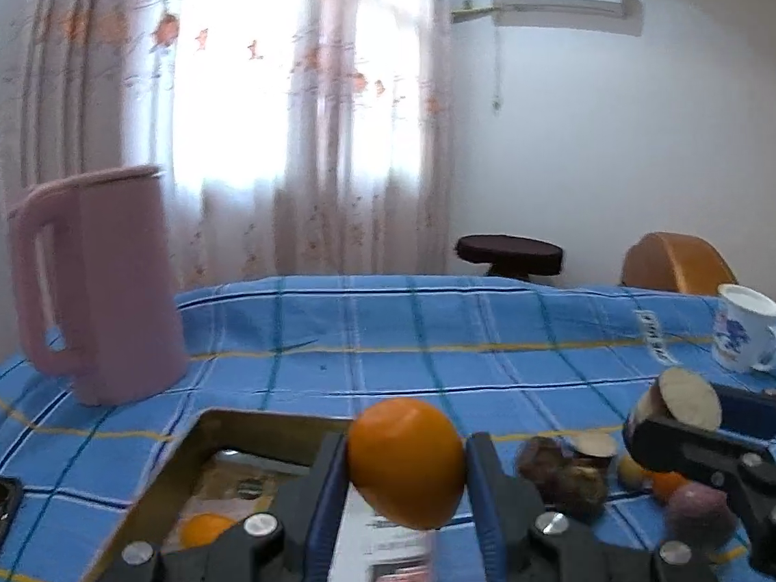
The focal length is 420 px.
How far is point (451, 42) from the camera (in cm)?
221.4
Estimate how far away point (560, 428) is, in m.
0.326
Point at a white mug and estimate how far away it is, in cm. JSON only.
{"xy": [747, 336], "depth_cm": 40.6}
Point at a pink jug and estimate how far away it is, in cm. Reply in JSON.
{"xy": [112, 293], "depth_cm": 30.0}
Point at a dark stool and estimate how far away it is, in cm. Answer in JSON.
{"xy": [512, 255], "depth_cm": 207.6}
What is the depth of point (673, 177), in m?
2.015
